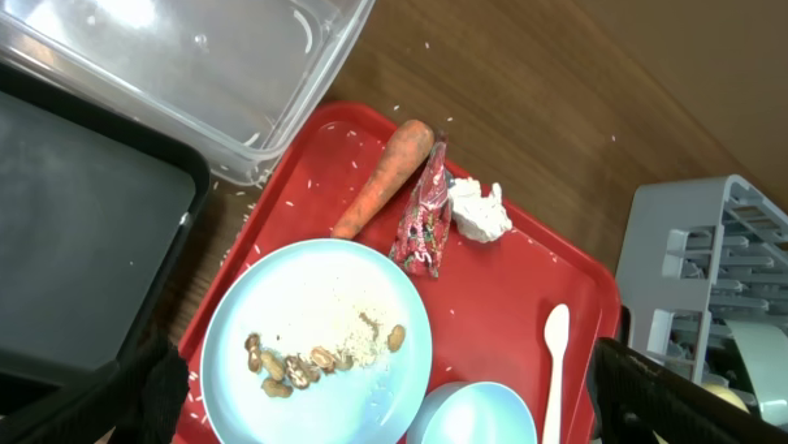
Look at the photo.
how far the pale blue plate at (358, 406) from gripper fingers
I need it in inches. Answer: 11.2
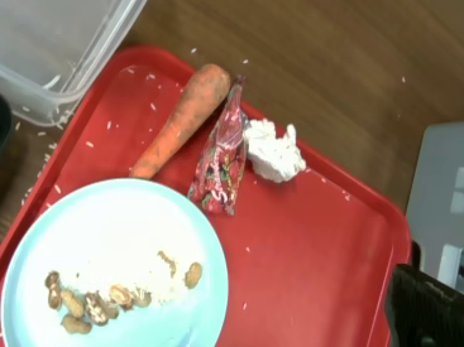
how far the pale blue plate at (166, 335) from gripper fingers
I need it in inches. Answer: 11.4
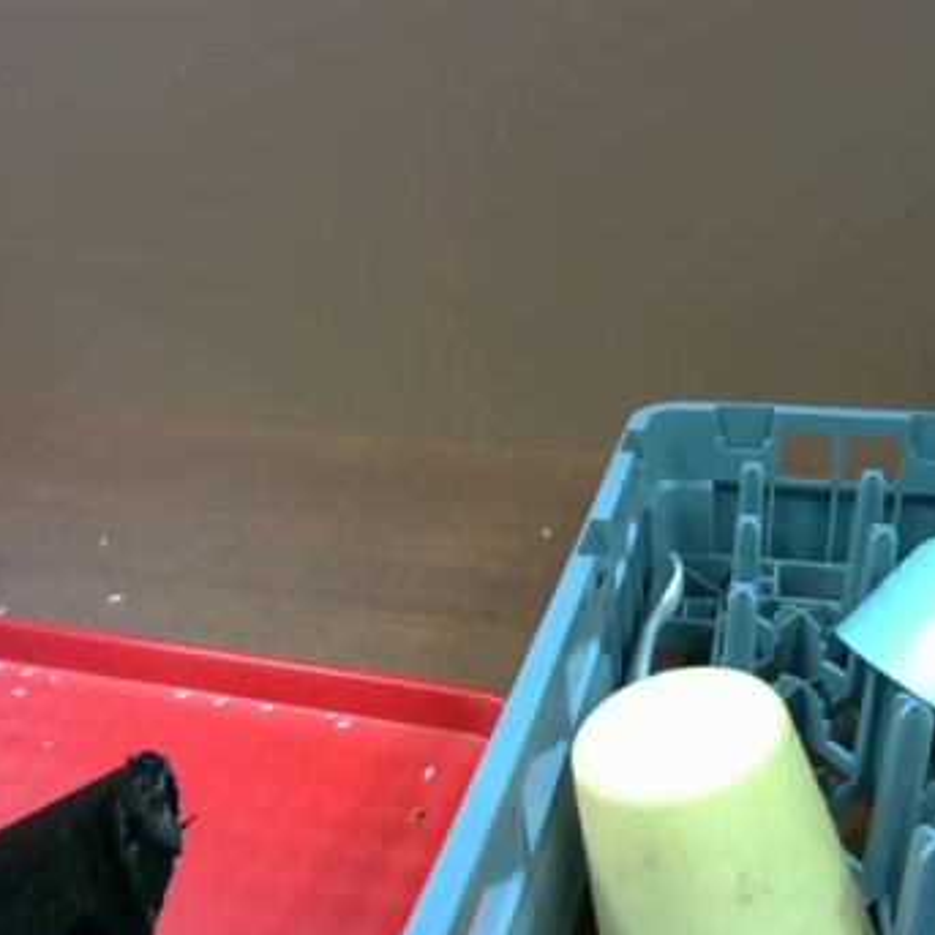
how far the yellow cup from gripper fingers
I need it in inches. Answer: 5.0
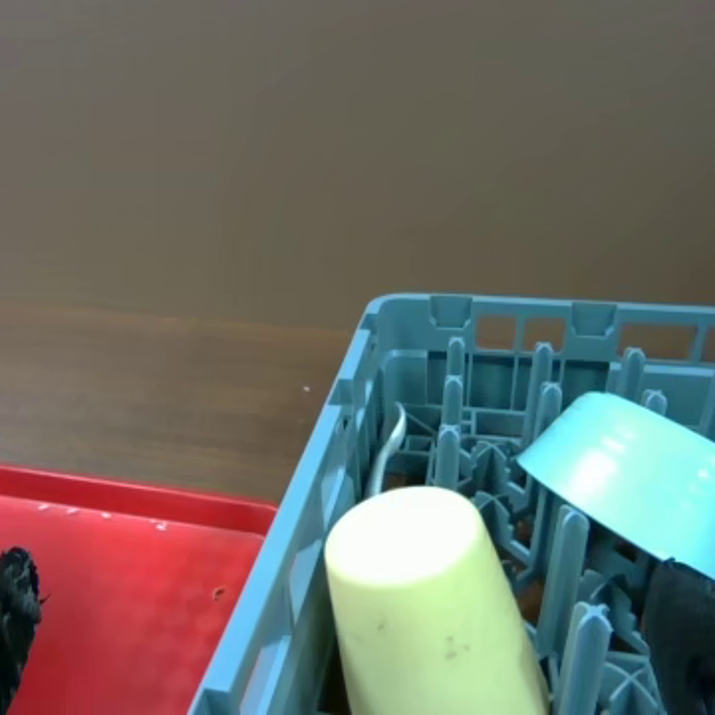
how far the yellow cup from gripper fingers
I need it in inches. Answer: 5.0
